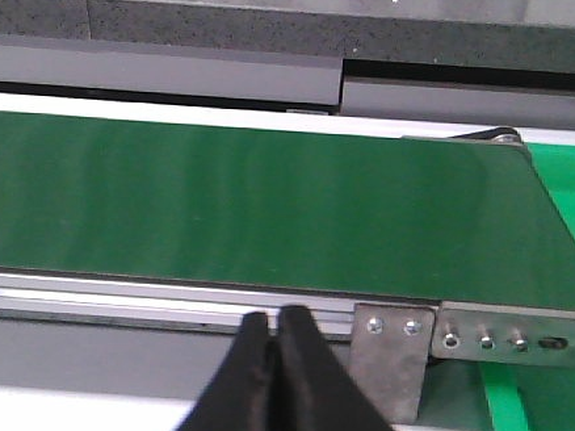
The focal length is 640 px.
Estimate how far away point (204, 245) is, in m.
0.295
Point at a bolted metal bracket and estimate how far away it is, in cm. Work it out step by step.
Location: (390, 335)
Opposite edges: (350, 357), (424, 366)
Size in pixels = √((424 − 350)² + (366 − 357)²) = 75 px
Actual size ≈ 3.2 cm
Distance from the camera = focal length × actual size / size in pixels = 640 × 3.2 / 75 = 27.3 cm
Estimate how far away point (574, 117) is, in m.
0.582
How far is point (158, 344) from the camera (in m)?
0.327
